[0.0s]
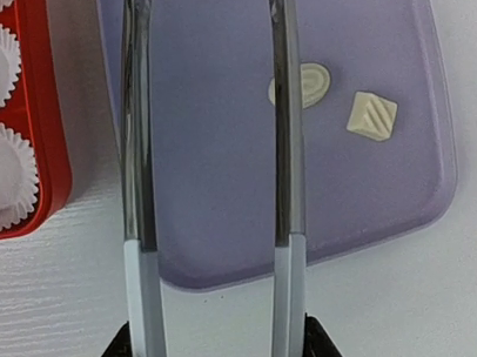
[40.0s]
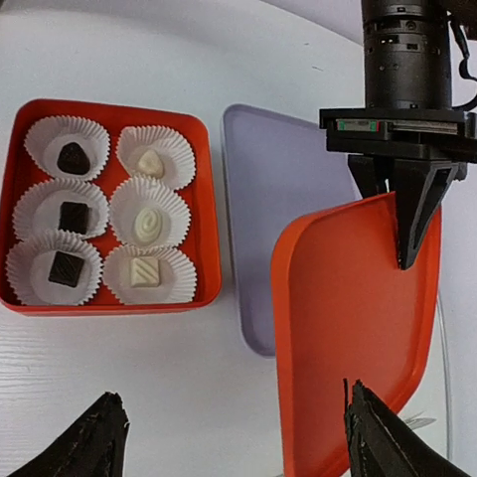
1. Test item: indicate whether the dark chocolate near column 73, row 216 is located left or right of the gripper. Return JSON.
{"result": "left"}
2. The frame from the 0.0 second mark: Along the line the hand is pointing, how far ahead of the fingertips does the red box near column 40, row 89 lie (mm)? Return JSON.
{"result_mm": 110}
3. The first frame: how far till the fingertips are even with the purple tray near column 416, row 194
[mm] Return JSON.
{"result_mm": 152}
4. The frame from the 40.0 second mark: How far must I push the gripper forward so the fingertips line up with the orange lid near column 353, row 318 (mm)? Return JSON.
{"result_mm": 74}
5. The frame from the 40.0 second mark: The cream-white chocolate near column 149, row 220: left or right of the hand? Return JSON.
{"result": "left"}
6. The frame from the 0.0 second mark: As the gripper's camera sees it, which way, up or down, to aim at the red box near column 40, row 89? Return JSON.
{"result": "up"}
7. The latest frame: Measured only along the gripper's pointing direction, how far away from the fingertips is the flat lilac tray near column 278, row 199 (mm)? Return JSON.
{"result_mm": 327}
